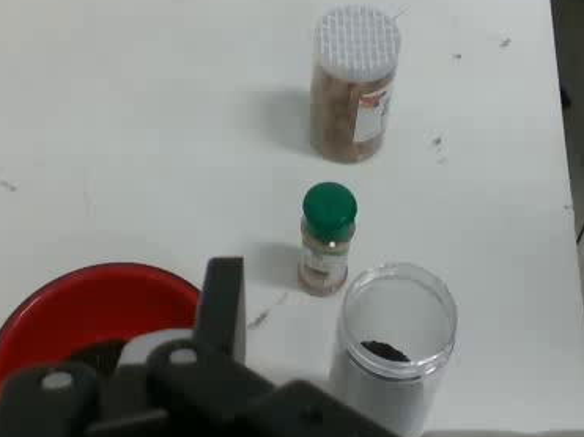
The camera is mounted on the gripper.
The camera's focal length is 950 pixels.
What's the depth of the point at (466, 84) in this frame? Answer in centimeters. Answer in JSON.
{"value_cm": 82.3}

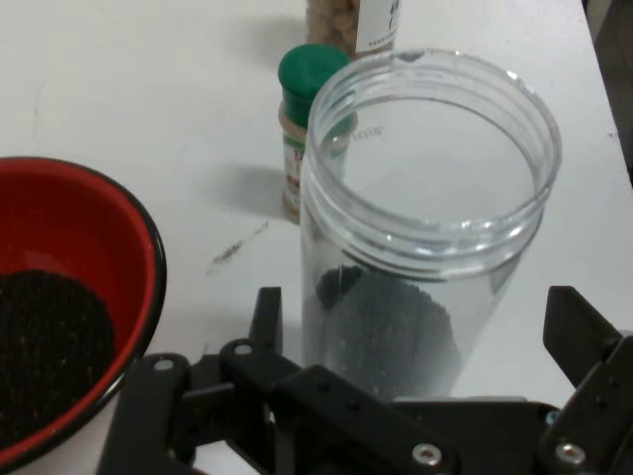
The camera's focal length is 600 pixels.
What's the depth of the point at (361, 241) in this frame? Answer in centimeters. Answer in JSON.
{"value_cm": 14.0}

